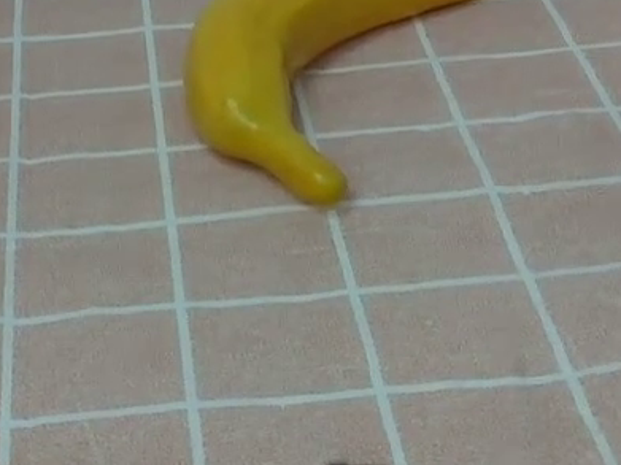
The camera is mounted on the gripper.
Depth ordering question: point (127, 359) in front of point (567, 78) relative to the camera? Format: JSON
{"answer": true}
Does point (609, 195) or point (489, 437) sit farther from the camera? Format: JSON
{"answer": "point (609, 195)"}
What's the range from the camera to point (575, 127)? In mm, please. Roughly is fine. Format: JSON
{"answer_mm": 438}
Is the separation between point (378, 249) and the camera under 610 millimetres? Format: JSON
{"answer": true}
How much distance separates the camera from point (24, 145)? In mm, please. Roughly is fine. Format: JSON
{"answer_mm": 430}
